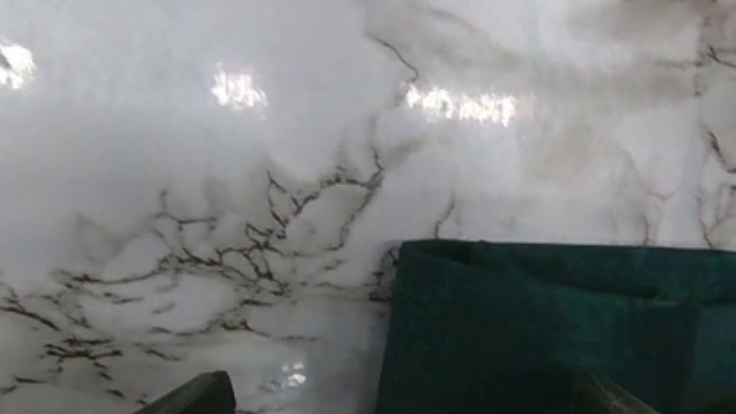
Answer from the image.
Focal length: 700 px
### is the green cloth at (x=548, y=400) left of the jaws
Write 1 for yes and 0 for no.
0

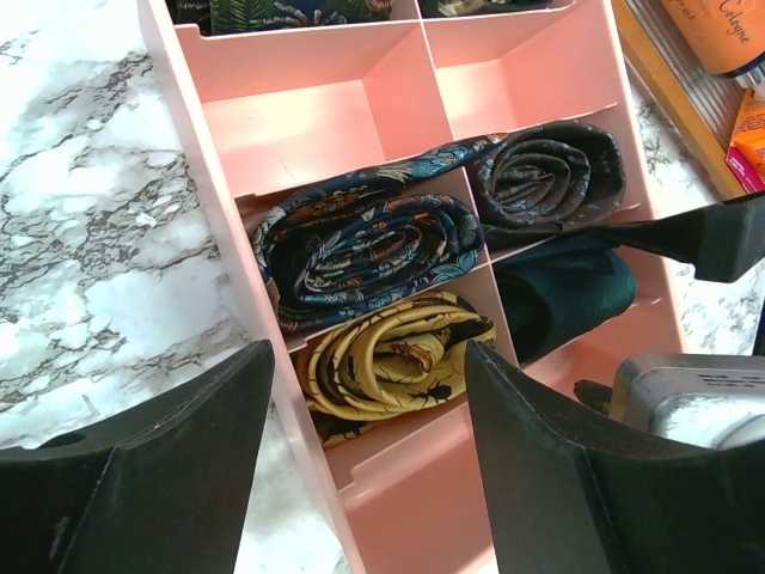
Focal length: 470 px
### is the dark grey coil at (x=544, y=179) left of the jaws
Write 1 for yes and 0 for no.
0

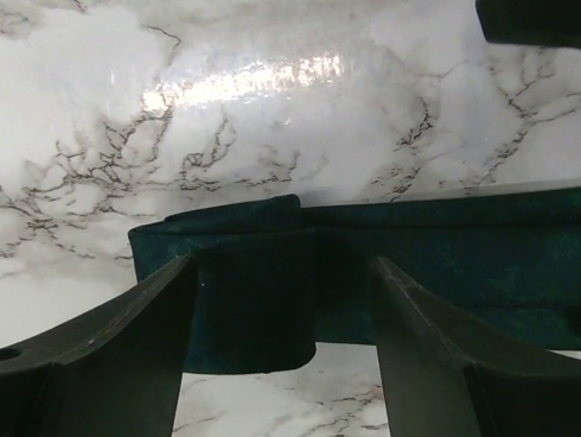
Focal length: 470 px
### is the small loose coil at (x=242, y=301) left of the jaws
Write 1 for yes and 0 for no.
1

